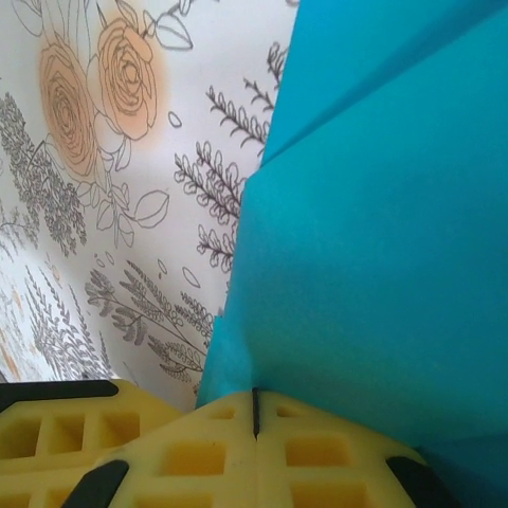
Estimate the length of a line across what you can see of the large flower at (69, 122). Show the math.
Real span ≈ 4.0 cm
Edge pixels: (53, 43), (82, 180)
Apparent span = sqrt((82 - 53)^2 + (180 - 43)^2) = 140 px
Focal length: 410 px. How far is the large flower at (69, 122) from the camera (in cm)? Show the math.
Depth = focal length * real span / apparent span = 410 * 4.0 / 140 = 11.7 cm
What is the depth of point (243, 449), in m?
0.065
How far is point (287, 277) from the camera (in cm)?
7.1
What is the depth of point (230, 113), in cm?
7.3
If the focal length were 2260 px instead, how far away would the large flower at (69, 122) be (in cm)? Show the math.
Depth = focal length * real span / apparent span = 2260 * 4.0 / 140 = 64.6 cm
